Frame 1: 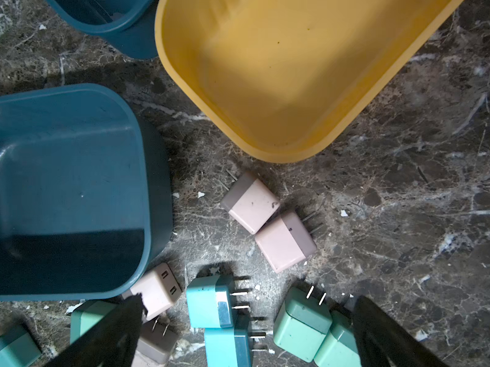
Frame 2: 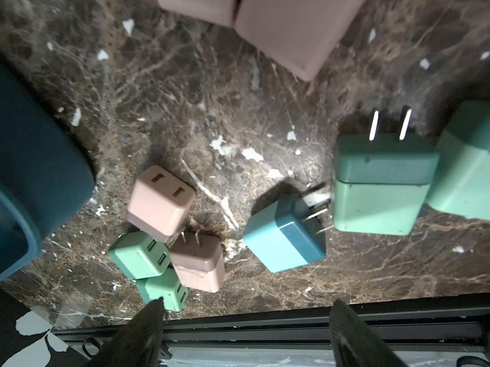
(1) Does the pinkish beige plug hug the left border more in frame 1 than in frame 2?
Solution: no
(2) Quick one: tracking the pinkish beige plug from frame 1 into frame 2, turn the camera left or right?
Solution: left
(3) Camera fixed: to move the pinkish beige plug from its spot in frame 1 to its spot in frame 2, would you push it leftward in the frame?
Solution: yes
